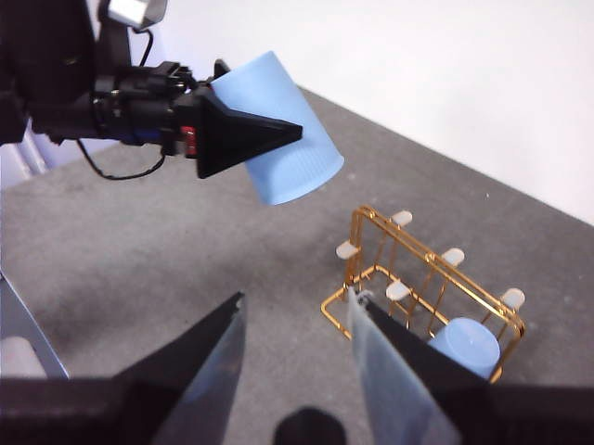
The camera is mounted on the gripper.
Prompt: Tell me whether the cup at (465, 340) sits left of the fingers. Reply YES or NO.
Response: NO.

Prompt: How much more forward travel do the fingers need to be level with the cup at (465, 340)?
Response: 23.0 centimeters.

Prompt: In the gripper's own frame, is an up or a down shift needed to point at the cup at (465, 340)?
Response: Down.

